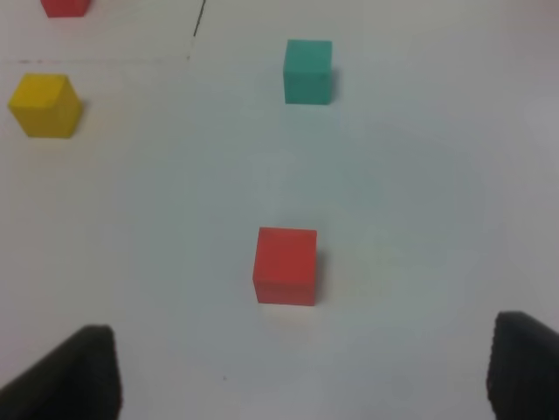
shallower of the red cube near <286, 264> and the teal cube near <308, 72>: the red cube
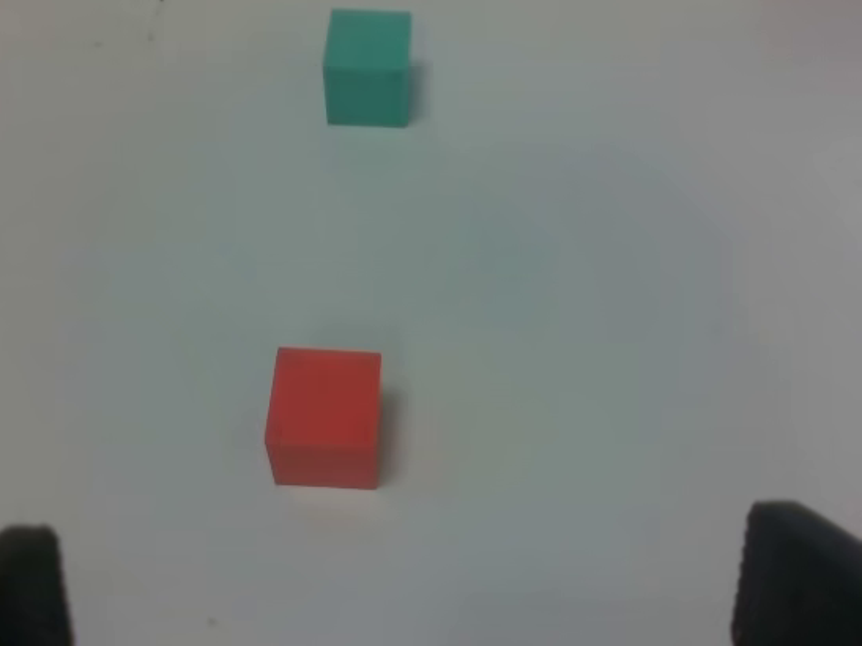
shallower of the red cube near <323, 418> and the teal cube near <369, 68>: the red cube
